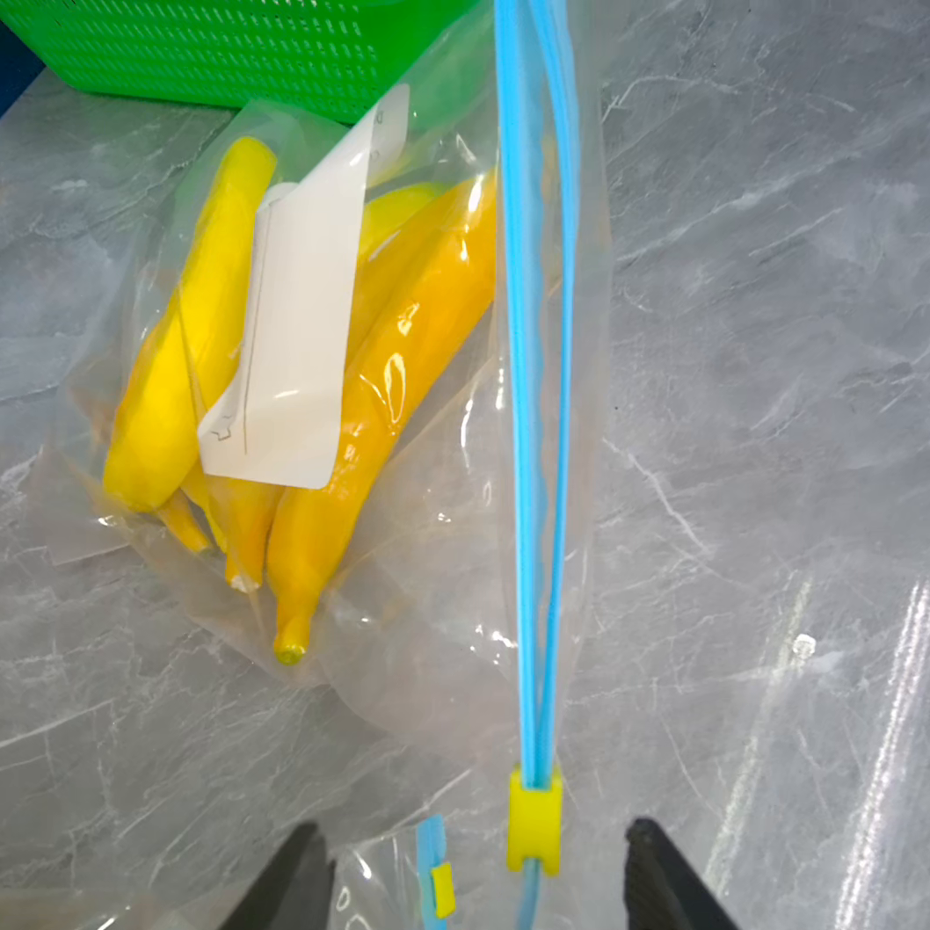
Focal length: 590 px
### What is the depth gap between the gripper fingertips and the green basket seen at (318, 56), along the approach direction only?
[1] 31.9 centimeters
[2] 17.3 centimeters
1

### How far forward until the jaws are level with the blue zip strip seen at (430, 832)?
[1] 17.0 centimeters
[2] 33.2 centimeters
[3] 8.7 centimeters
3

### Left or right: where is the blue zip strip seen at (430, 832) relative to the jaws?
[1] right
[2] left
2

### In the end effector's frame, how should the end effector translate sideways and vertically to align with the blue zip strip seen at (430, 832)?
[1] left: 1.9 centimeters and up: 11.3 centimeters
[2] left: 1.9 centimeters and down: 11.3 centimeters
2

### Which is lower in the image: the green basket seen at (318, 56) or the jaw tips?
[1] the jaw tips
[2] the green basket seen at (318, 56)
1

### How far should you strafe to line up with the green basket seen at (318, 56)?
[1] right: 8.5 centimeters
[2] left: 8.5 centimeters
2

